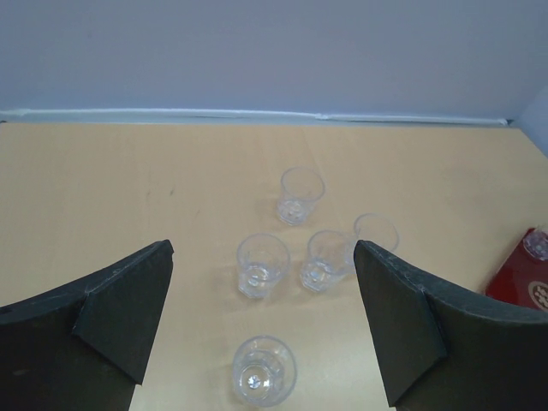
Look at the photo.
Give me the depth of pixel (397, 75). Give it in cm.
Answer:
67.3
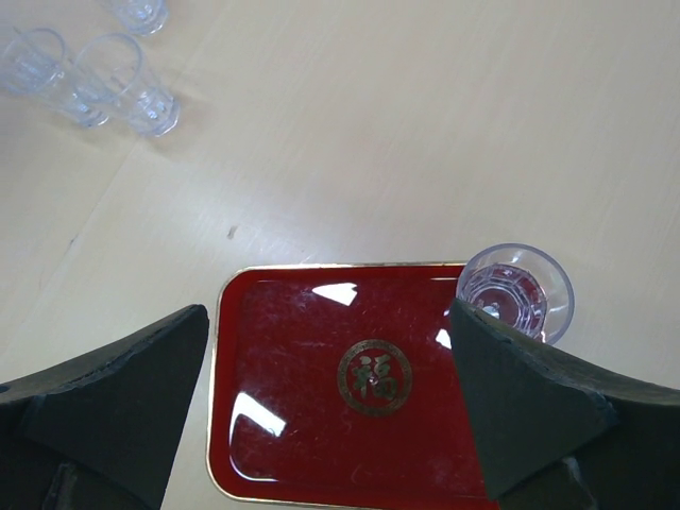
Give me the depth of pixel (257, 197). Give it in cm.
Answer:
36.1
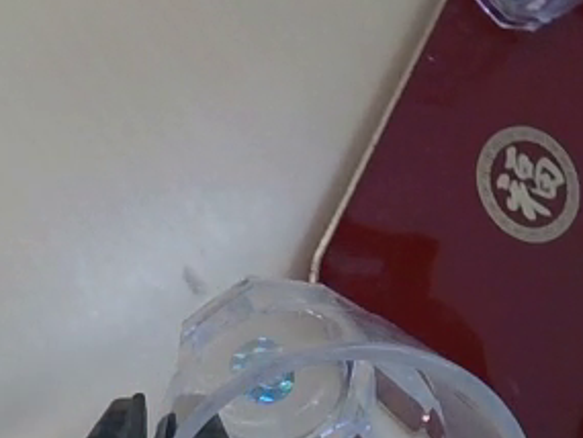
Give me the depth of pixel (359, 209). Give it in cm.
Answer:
35.3
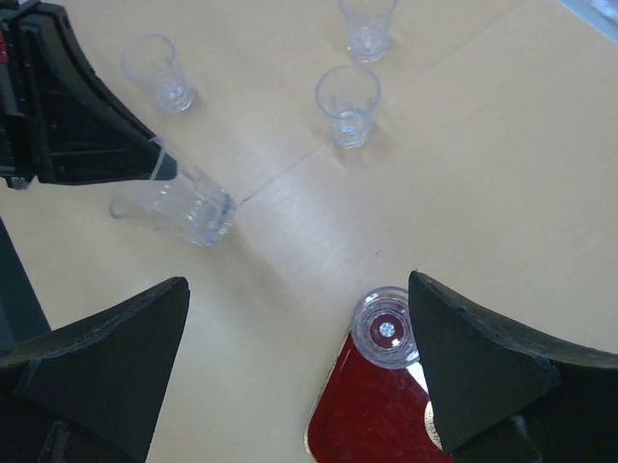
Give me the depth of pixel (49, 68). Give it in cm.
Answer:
21.1
